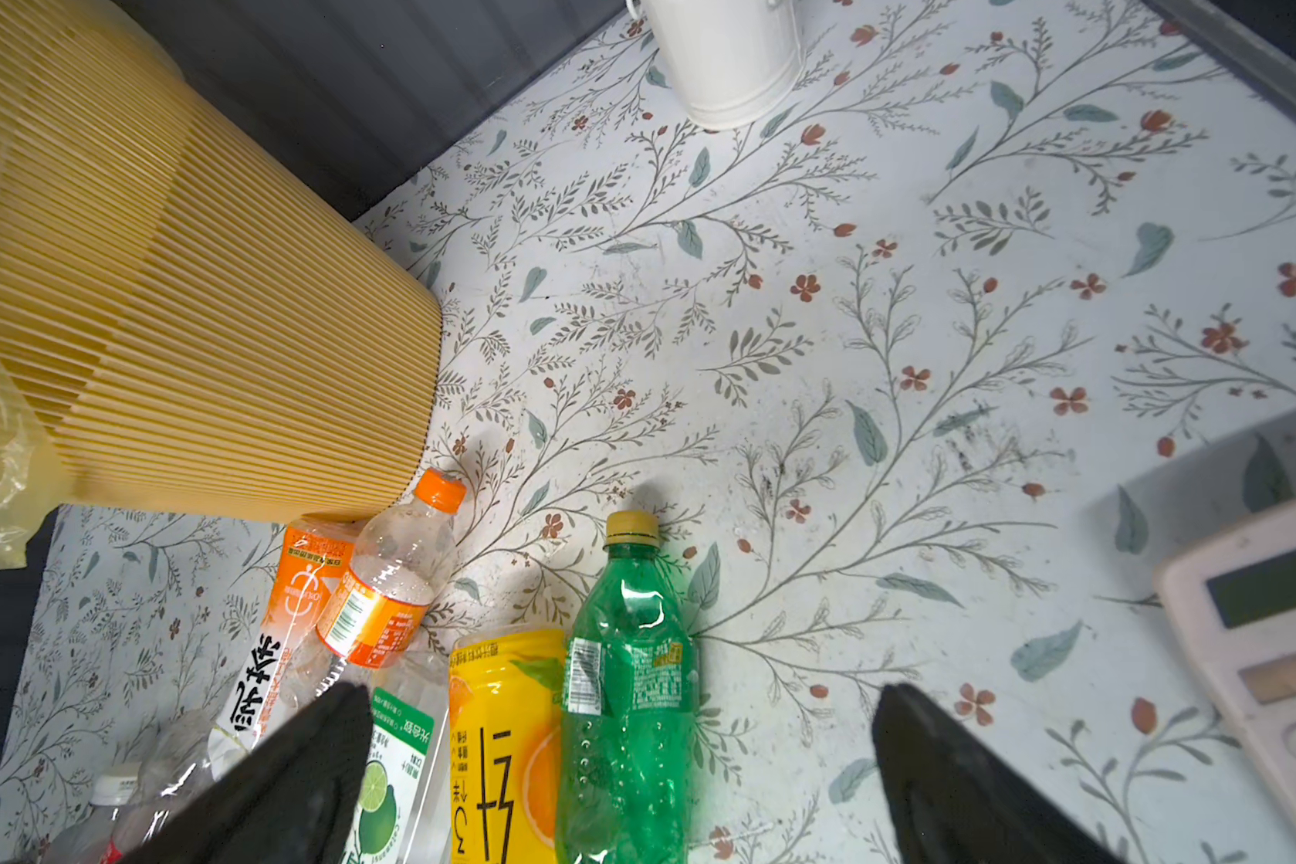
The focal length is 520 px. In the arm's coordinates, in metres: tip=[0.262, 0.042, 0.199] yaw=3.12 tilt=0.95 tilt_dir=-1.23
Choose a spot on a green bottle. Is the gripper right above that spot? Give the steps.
Green bottle: pixel (632, 656)
Spot straight below the gripper: (791, 672)
Offset right in the image ≈ -0.072 m
Offset up in the image ≈ 0.006 m
Image right, in the arm's axes = (cos(yaw), sin(yaw)) = (cos(3.12), sin(3.12)) = (-1.000, 0.022)
Image up, in the arm's axes = (-sin(yaw), cos(yaw)) = (-0.022, -1.000)
Move = offset right * image right + offset up * image up = -0.072 * (-1.000, 0.022) + 0.006 * (-0.022, -1.000) = (0.072, -0.008) m
New position = tip + move = (0.262, 0.042) + (0.072, -0.008) = (0.334, 0.034) m
Distance to move = sqrt(0.072^2 + (-0.008)^2) = 0.072 m
Lined up (within 0.02 m)? 0.072 >= 0.02, so no
